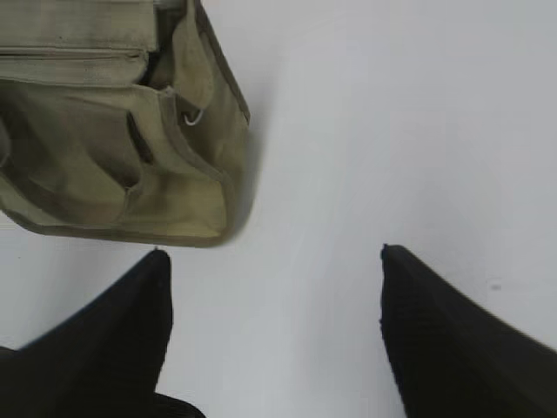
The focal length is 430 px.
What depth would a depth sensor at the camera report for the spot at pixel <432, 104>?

The camera is separated from the spot at pixel <432, 104> by 460 mm.

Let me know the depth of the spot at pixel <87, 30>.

Looking through the camera, the spot at pixel <87, 30> is about 321 mm away.

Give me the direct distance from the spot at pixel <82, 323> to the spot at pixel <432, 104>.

The spot at pixel <432, 104> lies at a distance from the spot at pixel <82, 323> of about 445 mm.

